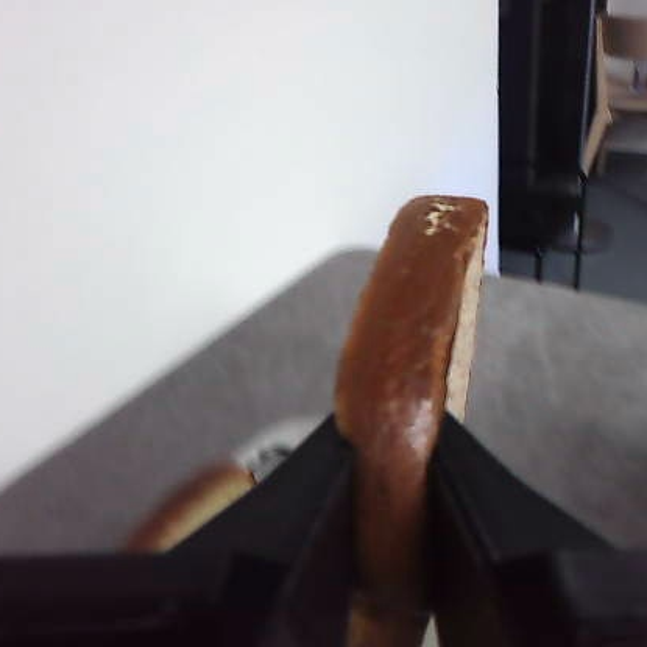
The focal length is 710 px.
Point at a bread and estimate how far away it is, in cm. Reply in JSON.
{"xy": [410, 343], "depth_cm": 10.5}
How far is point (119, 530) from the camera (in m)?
0.663
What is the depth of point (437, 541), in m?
0.104
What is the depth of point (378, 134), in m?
1.204
